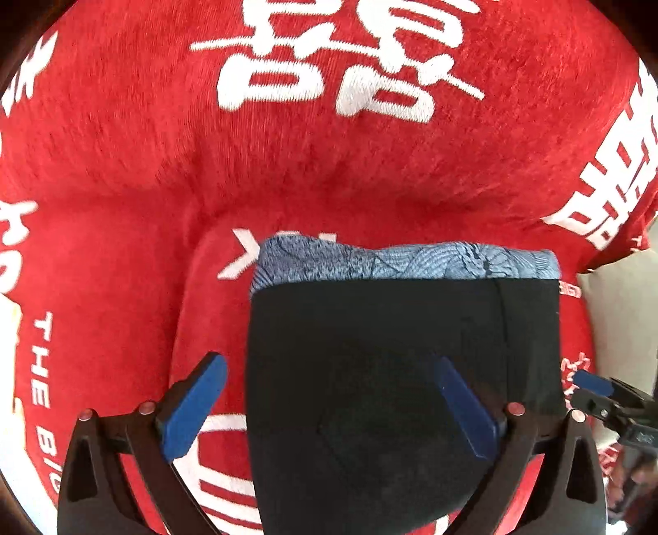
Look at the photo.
Which one is closer up, the spot at pixel column 342, row 163 or the spot at pixel column 304, row 340? The spot at pixel column 304, row 340.
Which one is closer up, the spot at pixel column 490, row 279 or the spot at pixel column 209, row 326? The spot at pixel column 490, row 279.
Which one is closer up, the spot at pixel column 322, row 308 or the spot at pixel column 520, row 282? The spot at pixel column 322, row 308.
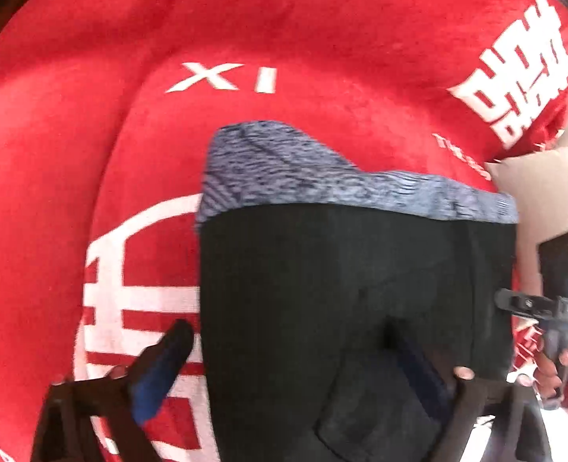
Which one is closer up, the spot at pixel column 243, row 355 or the spot at pixel column 191, row 253? The spot at pixel column 243, row 355.
Which one is closer up, the spot at pixel column 148, row 147 or the spot at pixel column 181, row 330? The spot at pixel column 181, row 330.
Which one is closer up, the spot at pixel column 252, row 54 or the spot at pixel column 245, row 179? The spot at pixel column 245, row 179.
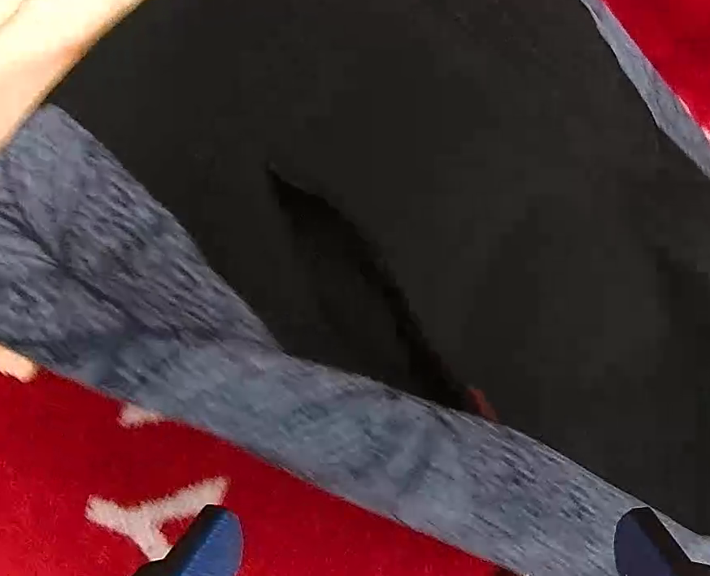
Which one is closer up, the spot at pixel column 366, row 21 or the spot at pixel column 24, row 183? The spot at pixel column 24, row 183.
Which one is closer up, the spot at pixel column 201, row 324 or the spot at pixel column 227, row 113? The spot at pixel column 201, row 324.
Which one is closer up, the spot at pixel column 679, row 409 or the spot at pixel column 232, row 535? The spot at pixel column 232, row 535.
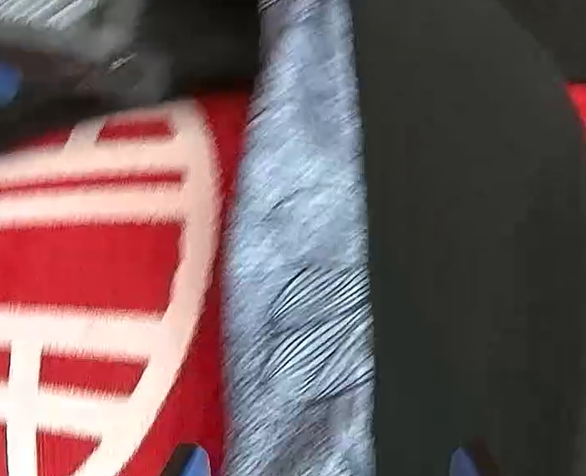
Which one is closer up, the spot at pixel column 181, row 243 or the spot at pixel column 151, row 428? The spot at pixel column 151, row 428.
Which one is closer up, the spot at pixel column 114, row 174 or the spot at pixel column 201, row 355? The spot at pixel column 201, row 355.
Which one is closer up, the spot at pixel column 59, row 296 or the spot at pixel column 153, row 451? The spot at pixel column 153, row 451.
